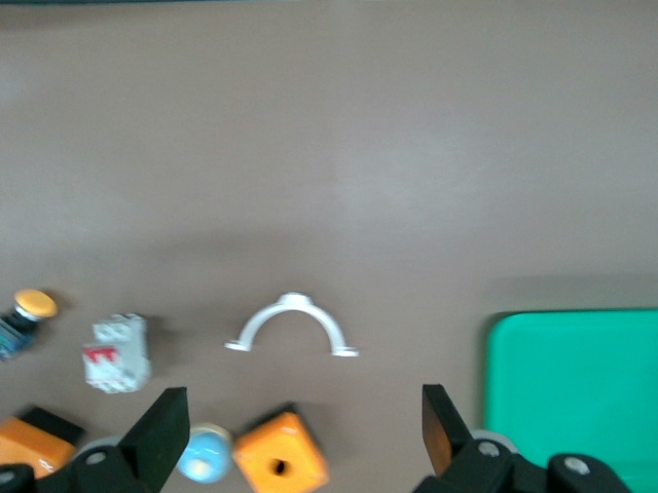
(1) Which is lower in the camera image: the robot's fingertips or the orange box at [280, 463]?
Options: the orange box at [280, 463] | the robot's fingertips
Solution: the orange box at [280, 463]
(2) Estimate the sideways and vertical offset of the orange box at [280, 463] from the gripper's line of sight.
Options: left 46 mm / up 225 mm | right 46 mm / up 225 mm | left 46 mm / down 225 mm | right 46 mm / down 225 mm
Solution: left 46 mm / down 225 mm
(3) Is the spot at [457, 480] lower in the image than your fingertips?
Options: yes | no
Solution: yes
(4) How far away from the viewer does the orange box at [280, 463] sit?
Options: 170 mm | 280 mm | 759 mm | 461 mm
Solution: 461 mm
